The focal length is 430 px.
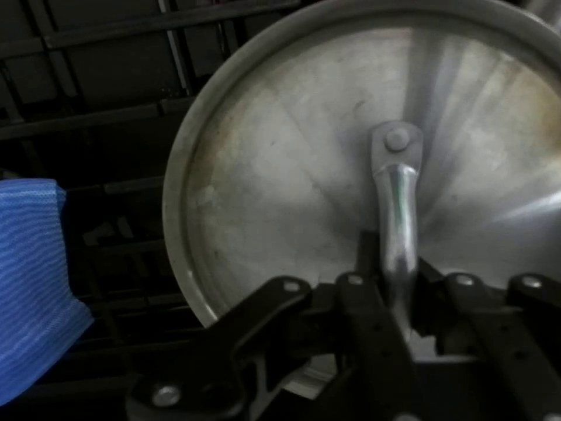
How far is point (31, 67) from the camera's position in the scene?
11.83 inches

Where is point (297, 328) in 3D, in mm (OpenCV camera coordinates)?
(5, 31, 114)

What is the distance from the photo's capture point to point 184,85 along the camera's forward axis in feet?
1.009

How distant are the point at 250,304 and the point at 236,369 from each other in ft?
0.079

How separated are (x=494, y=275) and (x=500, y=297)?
0.227 feet

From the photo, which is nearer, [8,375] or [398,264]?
[398,264]

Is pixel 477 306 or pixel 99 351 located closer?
pixel 477 306

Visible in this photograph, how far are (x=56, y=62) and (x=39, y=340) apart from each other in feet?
0.646

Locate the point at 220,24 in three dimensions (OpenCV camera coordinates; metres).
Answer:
(-0.039, -0.121, 0.282)

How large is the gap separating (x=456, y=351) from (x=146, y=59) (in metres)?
0.280

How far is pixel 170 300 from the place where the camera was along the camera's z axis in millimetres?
366

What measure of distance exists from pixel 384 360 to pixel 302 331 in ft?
0.113

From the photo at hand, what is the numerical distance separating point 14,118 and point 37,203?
7.4cm

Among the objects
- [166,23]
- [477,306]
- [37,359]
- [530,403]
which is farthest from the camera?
[37,359]

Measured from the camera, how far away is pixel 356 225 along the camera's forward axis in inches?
7.06

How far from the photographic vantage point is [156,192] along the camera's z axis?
335 millimetres

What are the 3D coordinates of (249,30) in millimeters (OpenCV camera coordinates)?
(-20, -119, 286)

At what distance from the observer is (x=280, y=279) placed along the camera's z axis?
12.5 centimetres

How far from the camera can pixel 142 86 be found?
0.313 meters

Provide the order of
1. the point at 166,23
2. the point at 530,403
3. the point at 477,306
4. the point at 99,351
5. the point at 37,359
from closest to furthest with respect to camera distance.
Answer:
the point at 530,403, the point at 477,306, the point at 166,23, the point at 37,359, the point at 99,351

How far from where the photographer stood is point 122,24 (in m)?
0.273

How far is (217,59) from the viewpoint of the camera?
294 mm

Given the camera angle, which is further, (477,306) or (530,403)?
(477,306)
